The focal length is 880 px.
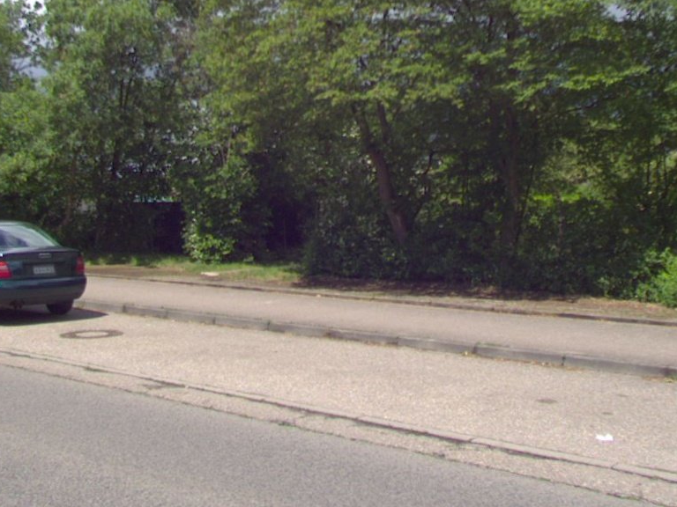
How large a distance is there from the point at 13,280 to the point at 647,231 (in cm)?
1513

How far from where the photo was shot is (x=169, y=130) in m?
28.3

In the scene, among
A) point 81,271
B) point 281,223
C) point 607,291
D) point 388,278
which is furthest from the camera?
point 281,223

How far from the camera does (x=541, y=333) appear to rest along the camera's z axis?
10422 millimetres

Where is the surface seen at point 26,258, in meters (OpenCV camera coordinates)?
(-4.31, 0.07, 11.94)

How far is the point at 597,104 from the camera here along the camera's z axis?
18767 mm

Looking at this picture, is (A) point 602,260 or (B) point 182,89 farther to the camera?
(B) point 182,89

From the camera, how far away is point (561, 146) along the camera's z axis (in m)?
22.0

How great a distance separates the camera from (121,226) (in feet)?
100

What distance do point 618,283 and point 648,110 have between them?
3.69 meters

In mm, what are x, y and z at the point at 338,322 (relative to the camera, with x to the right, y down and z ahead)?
(-18, 839, 11241)

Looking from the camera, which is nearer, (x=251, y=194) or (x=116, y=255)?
(x=251, y=194)

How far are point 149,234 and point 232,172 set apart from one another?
639 centimetres

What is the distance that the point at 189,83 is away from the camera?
1090 inches

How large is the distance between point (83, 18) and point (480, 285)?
14.9 metres

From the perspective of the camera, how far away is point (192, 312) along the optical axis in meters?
12.4

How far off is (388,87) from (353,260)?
665 cm

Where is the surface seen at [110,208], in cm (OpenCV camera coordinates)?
(-799, -155, 3030)

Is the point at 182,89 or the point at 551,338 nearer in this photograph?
the point at 551,338

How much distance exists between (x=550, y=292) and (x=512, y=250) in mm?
1234

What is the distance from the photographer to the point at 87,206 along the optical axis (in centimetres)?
3376

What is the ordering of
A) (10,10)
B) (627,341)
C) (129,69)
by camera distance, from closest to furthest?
(627,341), (129,69), (10,10)

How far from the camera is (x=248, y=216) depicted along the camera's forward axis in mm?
28285
